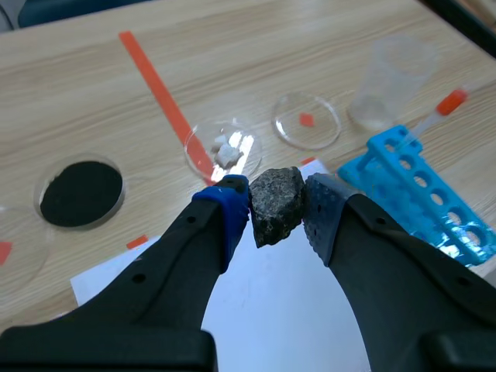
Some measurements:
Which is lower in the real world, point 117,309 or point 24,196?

point 24,196

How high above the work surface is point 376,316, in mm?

203 mm

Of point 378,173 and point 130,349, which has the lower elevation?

point 378,173

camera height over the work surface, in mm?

304 mm

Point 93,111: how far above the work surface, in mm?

0 mm

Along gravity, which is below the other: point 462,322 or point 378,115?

point 378,115

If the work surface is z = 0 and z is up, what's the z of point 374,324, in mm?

200 mm

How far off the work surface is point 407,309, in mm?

220 mm

